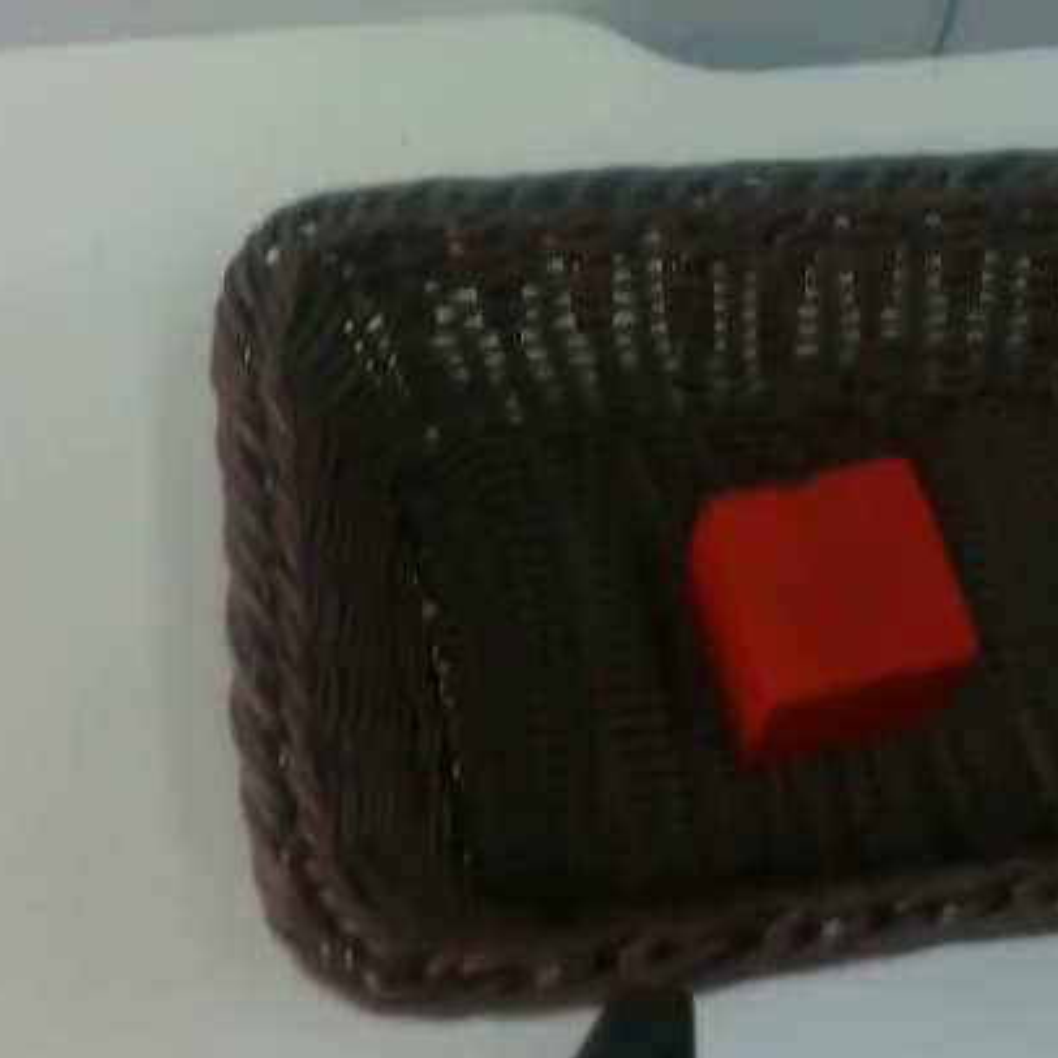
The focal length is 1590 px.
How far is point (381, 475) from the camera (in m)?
0.393
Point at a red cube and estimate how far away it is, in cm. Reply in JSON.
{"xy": [832, 608], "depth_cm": 33.8}
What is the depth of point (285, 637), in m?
0.318
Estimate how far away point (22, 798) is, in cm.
37.0
